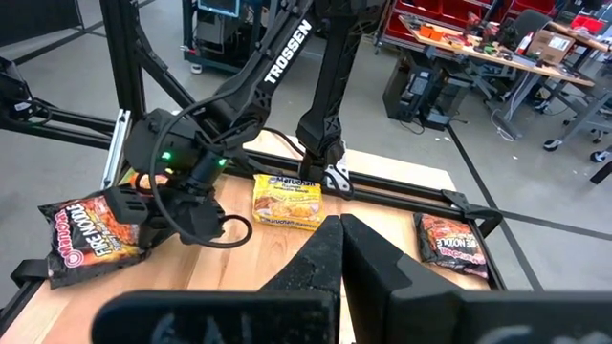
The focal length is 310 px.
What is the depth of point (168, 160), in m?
0.37
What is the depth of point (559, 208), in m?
2.42
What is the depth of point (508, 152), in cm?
294.5
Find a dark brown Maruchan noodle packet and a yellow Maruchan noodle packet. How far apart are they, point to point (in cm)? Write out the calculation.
Dark brown Maruchan noodle packet: pixel (451, 249), depth ≈ 58.9 cm
Yellow Maruchan noodle packet: pixel (288, 197), depth ≈ 59.8 cm
Difference across the image ≈ 32.9 cm
Depth difference = 59.8 - 58.9 = 0.9 cm
Total distance = sqrt(difference across the image^2 + depth difference^2) = sqrt(32.9^2 + 0.9^2) = 32.9 cm
